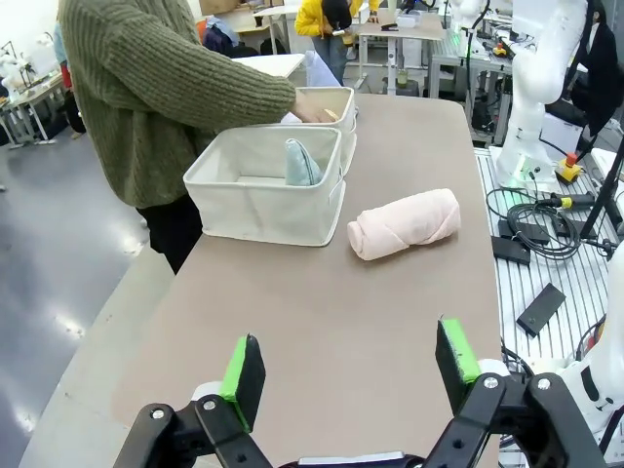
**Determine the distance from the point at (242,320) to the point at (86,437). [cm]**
131.8 cm

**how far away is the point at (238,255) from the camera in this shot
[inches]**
26.7 in

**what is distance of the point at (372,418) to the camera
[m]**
0.440 m

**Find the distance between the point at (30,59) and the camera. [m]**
3.231 m

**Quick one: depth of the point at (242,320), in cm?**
57.5 cm

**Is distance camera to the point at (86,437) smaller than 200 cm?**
Yes

